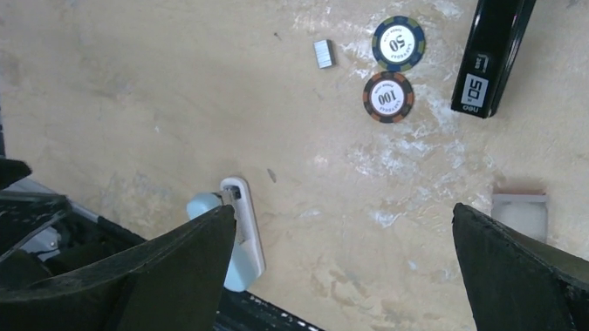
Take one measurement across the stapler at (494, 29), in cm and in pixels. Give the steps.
Actual size ≈ 2.9 cm
Edge pixels: (472, 24), (522, 36)
Apparent size = √((522 − 472)² + (36 − 24)²) = 51 px
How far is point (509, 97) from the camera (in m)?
0.26
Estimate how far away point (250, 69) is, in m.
0.34
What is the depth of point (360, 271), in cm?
34.4
